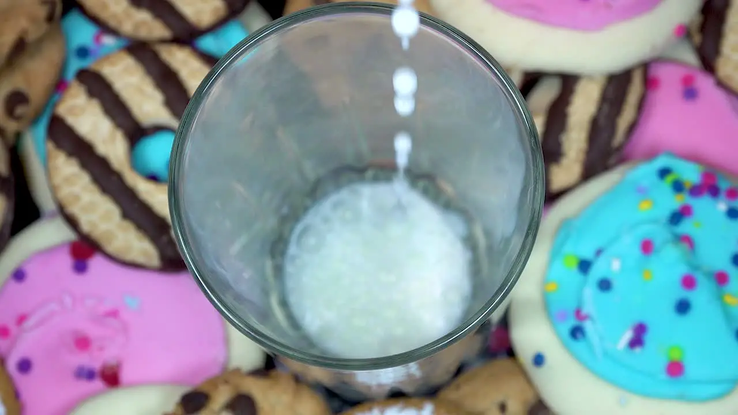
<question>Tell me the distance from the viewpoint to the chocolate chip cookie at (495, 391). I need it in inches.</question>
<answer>11.9 in</answer>
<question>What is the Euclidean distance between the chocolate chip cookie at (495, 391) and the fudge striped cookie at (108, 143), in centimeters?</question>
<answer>12.6 cm</answer>
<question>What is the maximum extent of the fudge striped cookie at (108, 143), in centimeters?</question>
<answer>5.8 cm</answer>
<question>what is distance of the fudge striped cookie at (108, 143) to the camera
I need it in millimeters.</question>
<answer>316 mm</answer>
